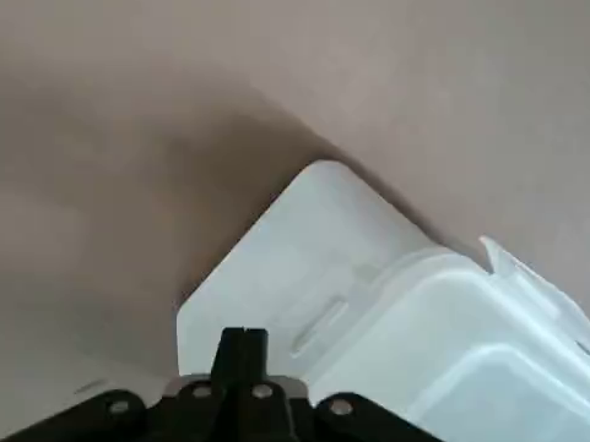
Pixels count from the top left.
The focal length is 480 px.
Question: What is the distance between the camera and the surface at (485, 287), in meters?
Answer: 0.159 meters

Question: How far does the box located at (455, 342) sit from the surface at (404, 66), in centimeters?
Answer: 15.0 centimeters

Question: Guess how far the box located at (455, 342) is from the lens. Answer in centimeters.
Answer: 14.4 centimeters

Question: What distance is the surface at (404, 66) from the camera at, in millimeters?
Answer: 240 millimeters

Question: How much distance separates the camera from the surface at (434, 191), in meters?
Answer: 0.287 meters

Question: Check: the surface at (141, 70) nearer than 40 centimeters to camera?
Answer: yep

